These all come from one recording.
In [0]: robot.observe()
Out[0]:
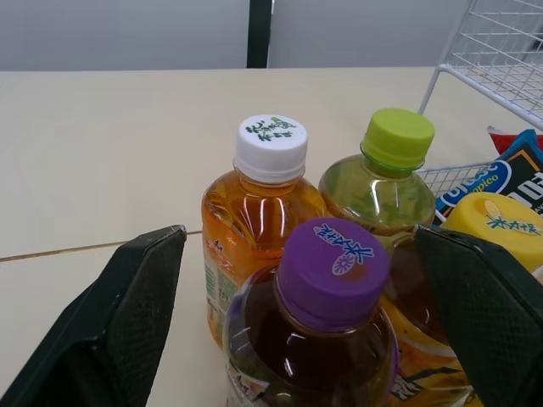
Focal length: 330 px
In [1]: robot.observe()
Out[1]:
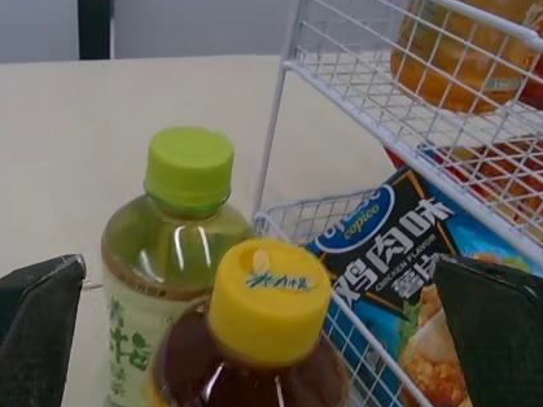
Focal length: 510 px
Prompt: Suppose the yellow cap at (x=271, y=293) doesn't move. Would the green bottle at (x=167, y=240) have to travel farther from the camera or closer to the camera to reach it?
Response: closer

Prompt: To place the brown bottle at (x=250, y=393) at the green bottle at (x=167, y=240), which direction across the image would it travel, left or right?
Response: left

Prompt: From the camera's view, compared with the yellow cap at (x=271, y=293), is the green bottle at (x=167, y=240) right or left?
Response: left

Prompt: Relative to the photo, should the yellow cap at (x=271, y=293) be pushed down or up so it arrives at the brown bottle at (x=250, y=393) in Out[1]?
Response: down

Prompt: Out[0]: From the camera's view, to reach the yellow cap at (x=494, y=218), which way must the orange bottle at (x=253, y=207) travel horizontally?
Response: right

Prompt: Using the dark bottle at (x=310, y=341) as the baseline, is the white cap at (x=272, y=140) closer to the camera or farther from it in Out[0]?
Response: farther

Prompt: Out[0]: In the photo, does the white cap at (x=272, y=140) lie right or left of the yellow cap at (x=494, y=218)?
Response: left

